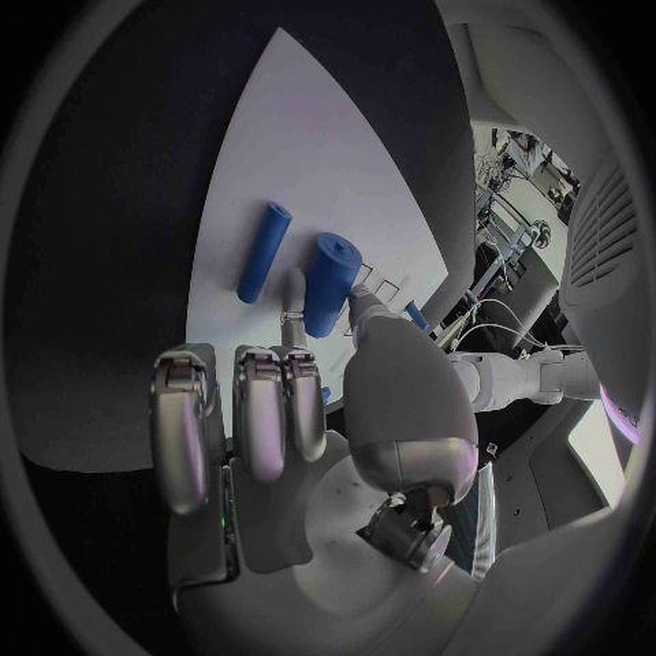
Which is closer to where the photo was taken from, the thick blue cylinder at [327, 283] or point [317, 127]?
Point [317, 127]
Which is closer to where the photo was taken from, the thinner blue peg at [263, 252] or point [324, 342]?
The thinner blue peg at [263, 252]
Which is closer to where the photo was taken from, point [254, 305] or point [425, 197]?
Point [254, 305]
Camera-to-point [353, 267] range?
111mm
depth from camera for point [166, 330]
103mm
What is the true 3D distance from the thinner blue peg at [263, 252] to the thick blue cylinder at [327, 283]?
43mm
